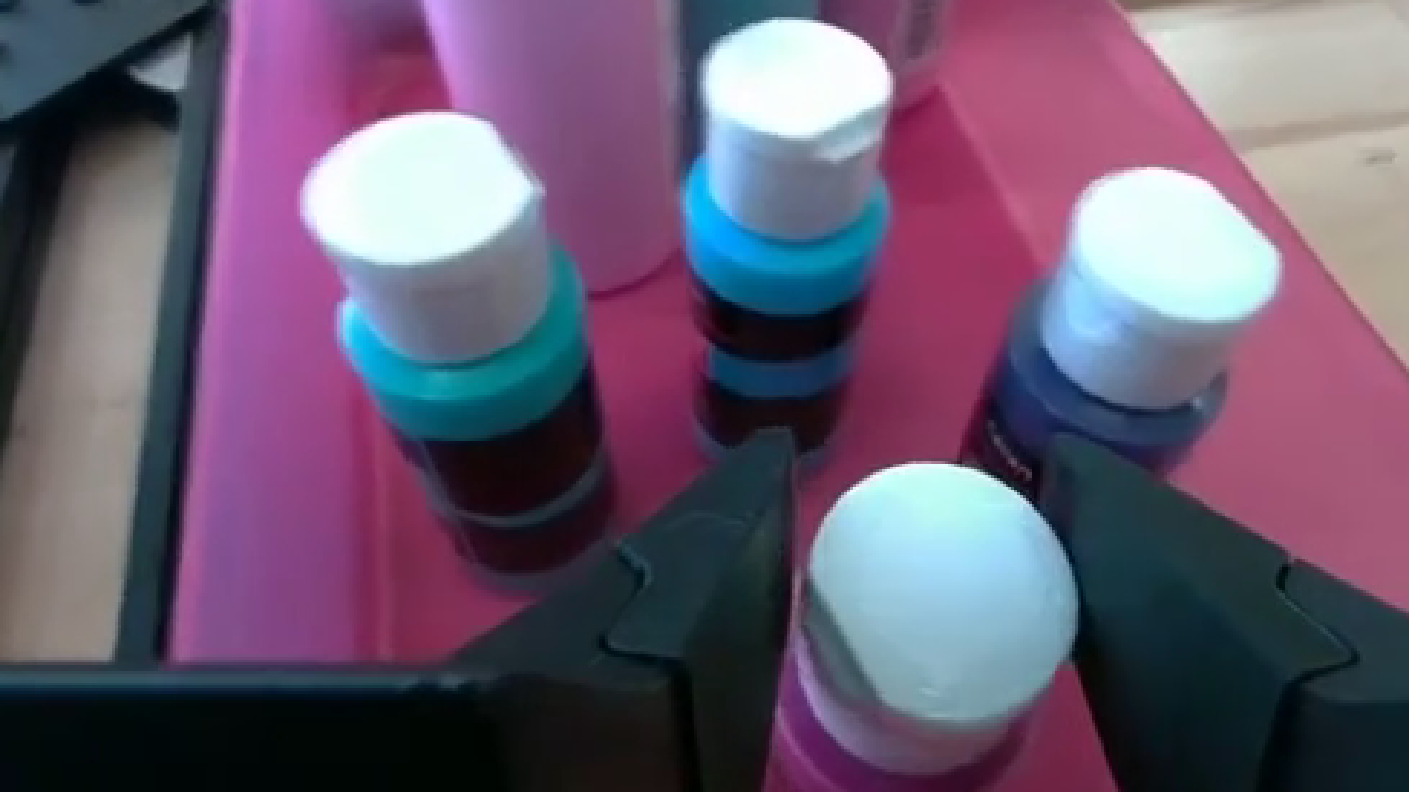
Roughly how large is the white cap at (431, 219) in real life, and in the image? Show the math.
Physical size ≈ 3.4 cm
Edge pixels: (373, 124), (509, 345)
Size in the image = √((509 − 373)² + (345 − 124)²) = 259 px
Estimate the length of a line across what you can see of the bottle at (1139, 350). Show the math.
Physical size ≈ 3.1 cm
Edge pixels: (1030, 296), (1226, 393)
Size in the image = √((1226 − 1030)² + (393 − 296)²) = 219 px
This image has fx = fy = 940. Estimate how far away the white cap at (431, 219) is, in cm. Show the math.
Distance = focal length × physical size ÷ size in the image = 940 × 3.4 ÷ 259 = 12.3 cm
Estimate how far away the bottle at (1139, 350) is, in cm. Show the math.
Distance = focal length × physical size ÷ size in the image = 940 × 3.1 ÷ 219 = 13.3 cm
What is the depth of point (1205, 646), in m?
0.067
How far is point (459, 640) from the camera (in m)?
0.181
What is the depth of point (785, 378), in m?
0.173
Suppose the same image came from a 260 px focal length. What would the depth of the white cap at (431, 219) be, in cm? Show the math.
Distance = focal length × physical size ÷ size in the image = 260 × 3.4 ÷ 259 = 3.4 cm
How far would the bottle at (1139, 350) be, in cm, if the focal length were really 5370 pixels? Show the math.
Distance = focal length × physical size ÷ size in the image = 5370 × 3.1 ÷ 219 = 76.0 cm
